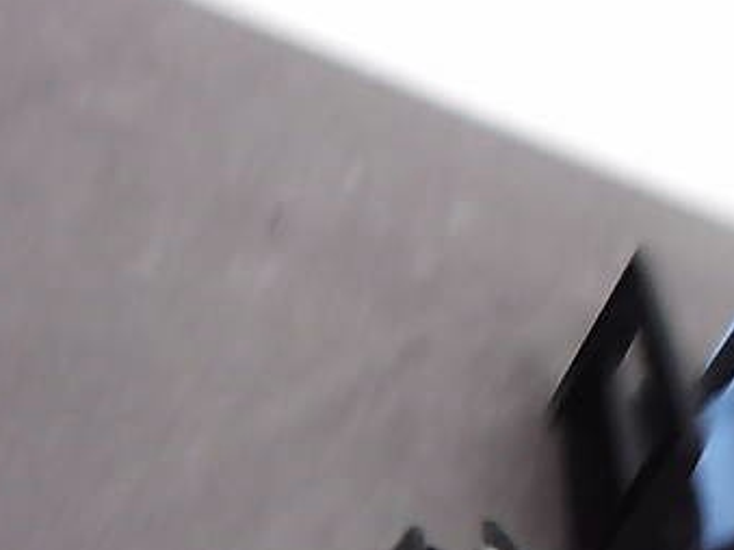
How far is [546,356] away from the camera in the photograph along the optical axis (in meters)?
0.452

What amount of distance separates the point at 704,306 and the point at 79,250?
0.359m

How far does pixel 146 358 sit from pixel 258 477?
6.5cm

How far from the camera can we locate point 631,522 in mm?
299

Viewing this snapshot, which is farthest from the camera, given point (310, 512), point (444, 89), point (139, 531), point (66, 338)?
point (444, 89)

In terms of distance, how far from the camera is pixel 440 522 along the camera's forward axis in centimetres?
32.8

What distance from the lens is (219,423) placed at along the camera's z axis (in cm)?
33.5

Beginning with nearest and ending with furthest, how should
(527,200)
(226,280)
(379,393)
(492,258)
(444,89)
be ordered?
(379,393)
(226,280)
(492,258)
(527,200)
(444,89)

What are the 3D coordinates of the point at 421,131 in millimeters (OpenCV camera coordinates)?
(36, -95, 654)

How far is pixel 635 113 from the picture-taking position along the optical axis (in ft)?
2.377

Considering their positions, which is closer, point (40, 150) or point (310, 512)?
point (310, 512)

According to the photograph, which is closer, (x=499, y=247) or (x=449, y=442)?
(x=449, y=442)

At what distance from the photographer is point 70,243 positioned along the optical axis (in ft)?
1.305

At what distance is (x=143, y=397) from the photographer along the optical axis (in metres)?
0.333

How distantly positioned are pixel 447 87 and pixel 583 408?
39.4cm

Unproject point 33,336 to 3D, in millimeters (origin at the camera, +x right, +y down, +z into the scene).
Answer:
(-111, 21, 341)

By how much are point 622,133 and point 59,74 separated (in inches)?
15.92

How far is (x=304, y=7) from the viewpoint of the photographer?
0.719 m

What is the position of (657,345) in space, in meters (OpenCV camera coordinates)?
(0.099, 0.024, 0.329)

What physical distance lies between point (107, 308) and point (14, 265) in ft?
0.122

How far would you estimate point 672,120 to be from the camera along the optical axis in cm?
72.4

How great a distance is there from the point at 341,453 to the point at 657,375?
0.366 feet
